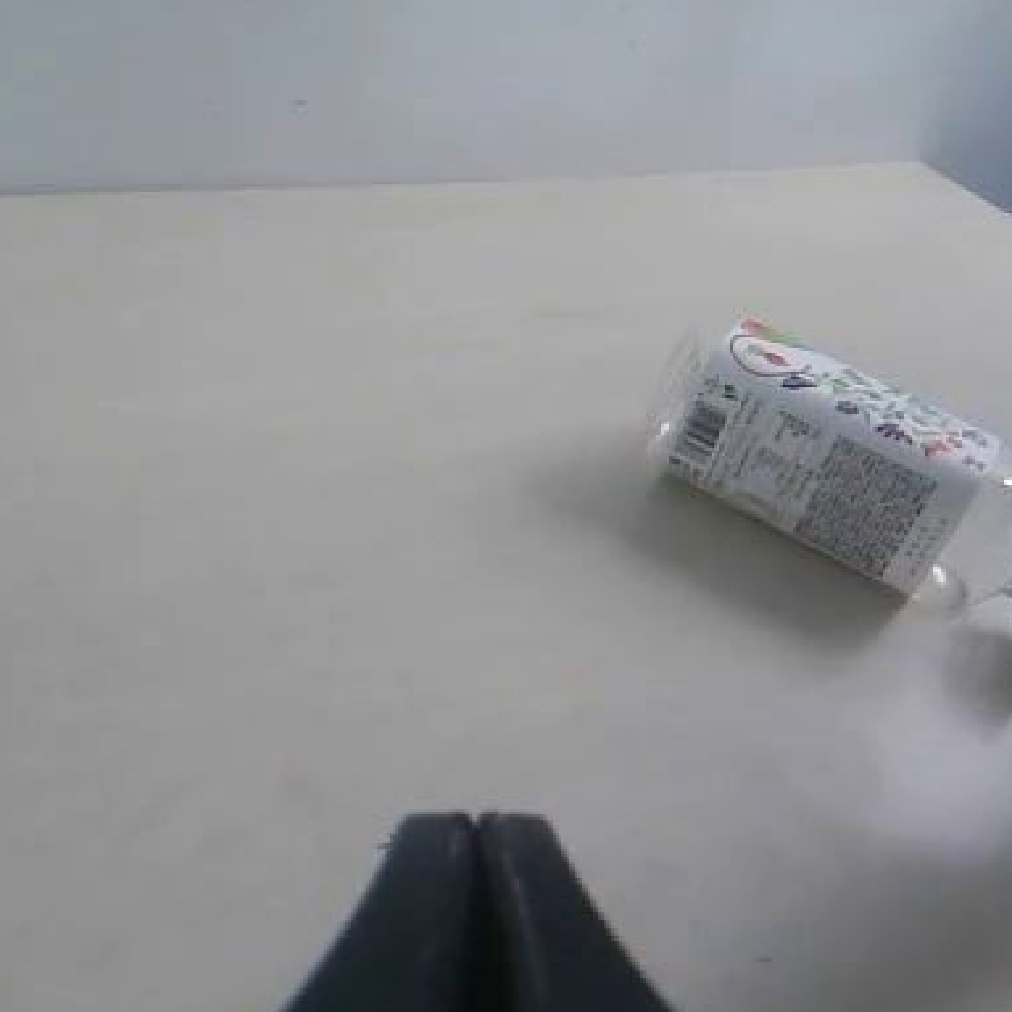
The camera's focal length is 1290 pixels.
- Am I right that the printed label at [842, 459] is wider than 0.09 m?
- No.
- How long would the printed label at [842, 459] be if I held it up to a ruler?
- 0.107 m.
